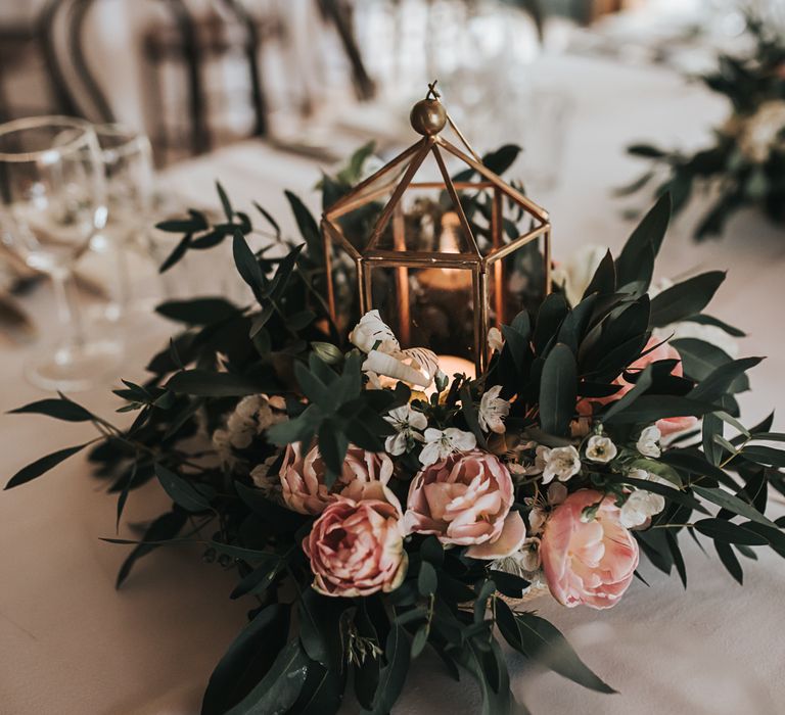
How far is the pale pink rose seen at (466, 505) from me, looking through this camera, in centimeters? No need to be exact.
~70 centimeters

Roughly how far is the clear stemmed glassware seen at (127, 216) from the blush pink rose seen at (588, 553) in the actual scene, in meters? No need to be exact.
~0.62 meters

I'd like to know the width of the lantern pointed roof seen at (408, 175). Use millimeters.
~122 millimeters

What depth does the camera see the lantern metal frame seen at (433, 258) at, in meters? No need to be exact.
~0.74 meters

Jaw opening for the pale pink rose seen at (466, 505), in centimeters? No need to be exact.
~7 centimeters

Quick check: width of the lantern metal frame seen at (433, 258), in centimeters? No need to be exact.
~14 centimeters

